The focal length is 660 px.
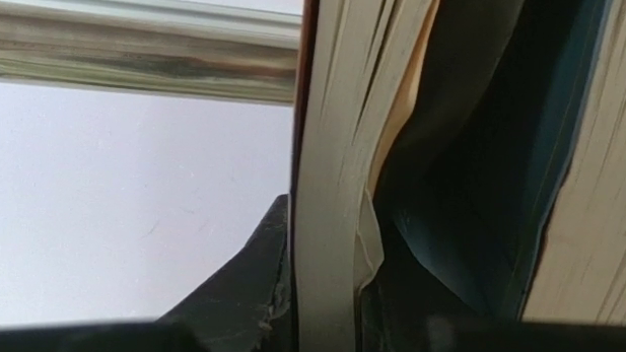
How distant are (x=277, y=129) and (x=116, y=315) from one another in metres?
0.31

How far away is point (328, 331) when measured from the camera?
0.330 ft

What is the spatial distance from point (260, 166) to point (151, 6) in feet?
0.80

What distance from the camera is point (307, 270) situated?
0.10 meters

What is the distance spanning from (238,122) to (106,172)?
0.18 meters

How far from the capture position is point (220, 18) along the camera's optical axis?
2.716 ft

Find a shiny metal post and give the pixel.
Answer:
(3, 40)

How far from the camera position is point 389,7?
84 mm

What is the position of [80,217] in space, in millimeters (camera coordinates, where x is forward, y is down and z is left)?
(831, 51, 289)

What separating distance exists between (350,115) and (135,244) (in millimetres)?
793

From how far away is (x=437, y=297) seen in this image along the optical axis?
9.2 cm

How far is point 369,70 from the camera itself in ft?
0.29

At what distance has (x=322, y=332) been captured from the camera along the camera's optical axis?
0.330 feet

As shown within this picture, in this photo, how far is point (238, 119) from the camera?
854mm

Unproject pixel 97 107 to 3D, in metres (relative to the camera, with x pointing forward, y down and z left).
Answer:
(0.825, -0.087, 0.268)
